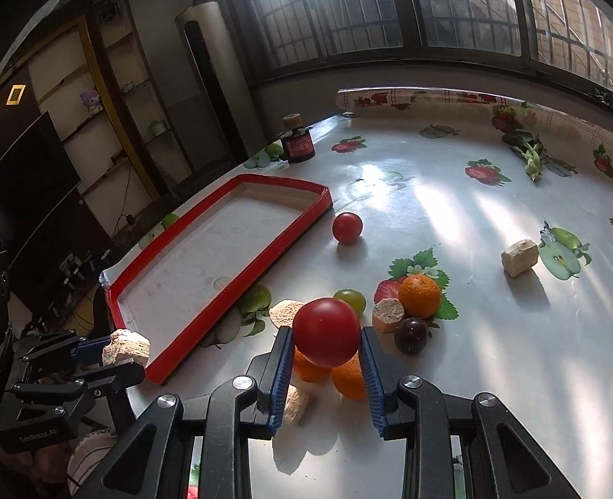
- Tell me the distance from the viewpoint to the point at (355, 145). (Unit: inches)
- Depth: 18.7in.
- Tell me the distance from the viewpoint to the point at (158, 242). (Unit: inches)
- Depth: 14.1in.
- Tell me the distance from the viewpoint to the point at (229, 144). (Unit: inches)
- Depth: 75.3in.
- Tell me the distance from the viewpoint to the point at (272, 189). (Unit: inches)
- Depth: 15.8in.
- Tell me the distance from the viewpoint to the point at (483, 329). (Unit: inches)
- Depth: 6.4in.
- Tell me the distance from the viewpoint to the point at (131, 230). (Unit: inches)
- Depth: 65.8in.
